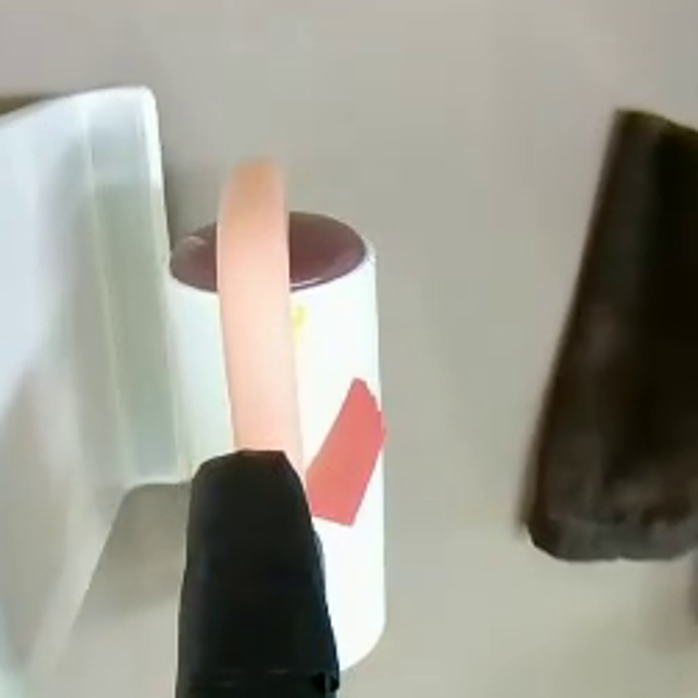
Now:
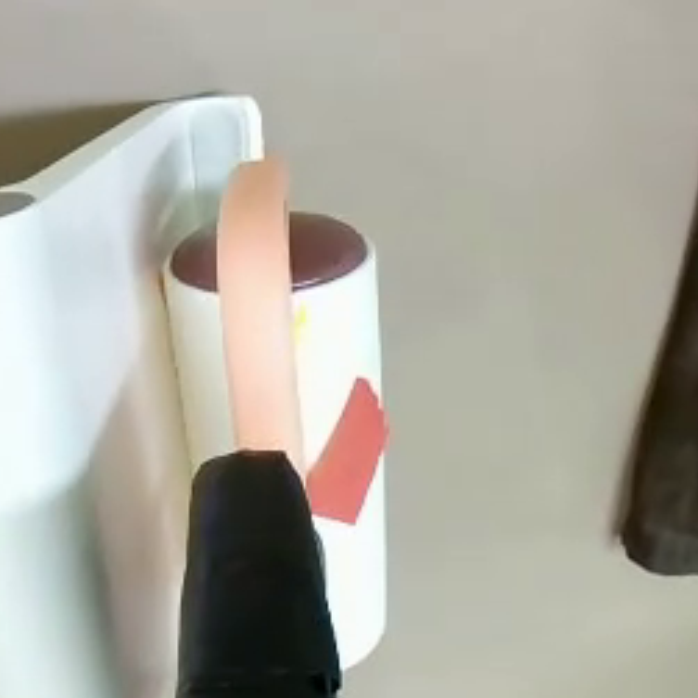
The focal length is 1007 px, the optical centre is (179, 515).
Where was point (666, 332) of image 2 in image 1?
[567, 324]
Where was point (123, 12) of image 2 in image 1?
[29, 9]
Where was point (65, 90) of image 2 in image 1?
out of view
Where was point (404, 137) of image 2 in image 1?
[301, 130]
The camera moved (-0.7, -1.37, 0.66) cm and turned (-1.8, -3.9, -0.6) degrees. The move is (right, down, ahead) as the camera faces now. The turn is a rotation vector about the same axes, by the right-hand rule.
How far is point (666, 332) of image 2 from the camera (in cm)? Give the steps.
Same point in image 1: (567, 324)
Lens distortion: too large to triangulate
Depth by eye ≈ 32.6 cm
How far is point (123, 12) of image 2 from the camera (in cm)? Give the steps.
Same point in image 1: (29, 9)
Lens distortion: too large to triangulate
Depth by eye ≈ 21.1 cm
